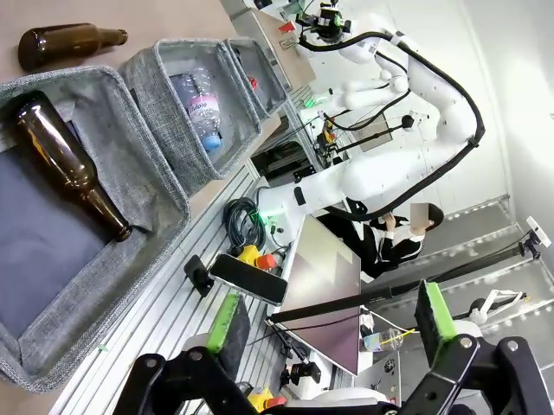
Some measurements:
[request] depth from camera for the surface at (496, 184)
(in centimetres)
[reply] Close to 326.5 cm.
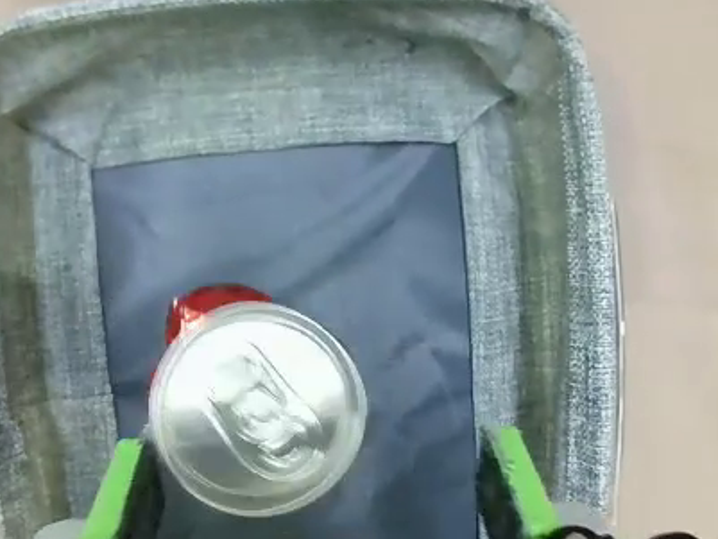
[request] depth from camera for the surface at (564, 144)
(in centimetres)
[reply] Close to 22.6 cm.
